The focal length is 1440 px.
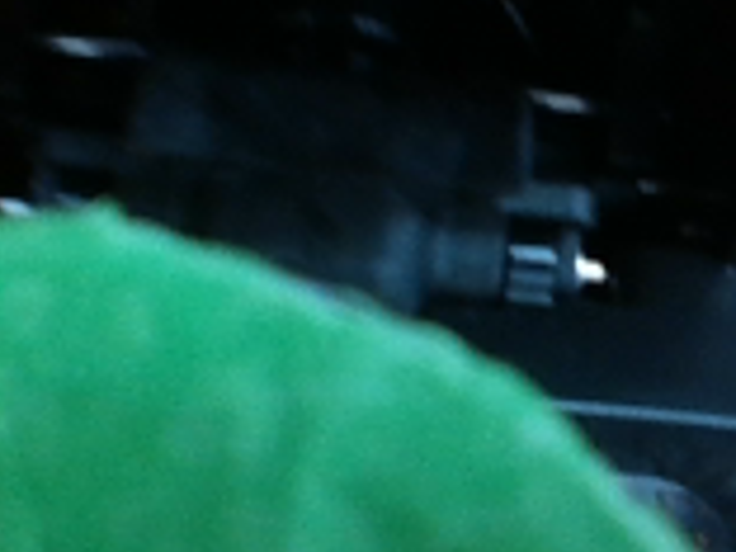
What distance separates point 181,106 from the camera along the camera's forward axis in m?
0.110

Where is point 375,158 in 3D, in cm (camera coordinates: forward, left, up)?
(11.1, -0.1, 0.9)

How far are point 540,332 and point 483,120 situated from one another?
3.1 centimetres

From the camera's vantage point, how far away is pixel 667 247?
0.146m

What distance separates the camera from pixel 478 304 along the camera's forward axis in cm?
13.8

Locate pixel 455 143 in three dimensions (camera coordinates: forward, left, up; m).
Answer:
(0.113, -0.007, 0.010)

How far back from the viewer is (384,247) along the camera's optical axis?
0.134 metres

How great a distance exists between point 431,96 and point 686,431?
4.3 cm

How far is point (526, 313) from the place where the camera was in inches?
5.45

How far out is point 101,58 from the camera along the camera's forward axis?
0.153 meters

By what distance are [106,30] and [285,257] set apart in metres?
0.038

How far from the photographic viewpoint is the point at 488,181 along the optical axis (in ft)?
0.368

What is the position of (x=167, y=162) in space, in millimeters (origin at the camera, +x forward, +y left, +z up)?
(111, 15, 9)

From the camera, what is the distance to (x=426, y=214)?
5.34 inches

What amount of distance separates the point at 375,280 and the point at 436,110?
0.082 ft

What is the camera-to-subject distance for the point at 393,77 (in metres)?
0.114
